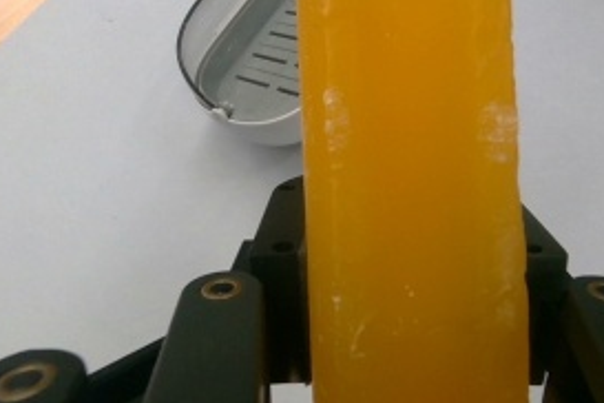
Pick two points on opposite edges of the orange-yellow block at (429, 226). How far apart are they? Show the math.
Actual size ≈ 3.4 cm
Edge pixels: (308, 231), (521, 223)
Size in the image = √((521 - 308)² + (231 - 223)²) = 213 px
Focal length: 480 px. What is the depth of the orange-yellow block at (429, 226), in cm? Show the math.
Depth = focal length × actual size / size in the image = 480 × 3.4 / 213 = 7.7 cm
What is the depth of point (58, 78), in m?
0.309
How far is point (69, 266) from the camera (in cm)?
26.1
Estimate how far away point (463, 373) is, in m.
0.075
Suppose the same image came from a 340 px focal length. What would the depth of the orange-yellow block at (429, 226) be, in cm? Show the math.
Depth = focal length × actual size / size in the image = 340 × 3.4 / 213 = 5.4 cm
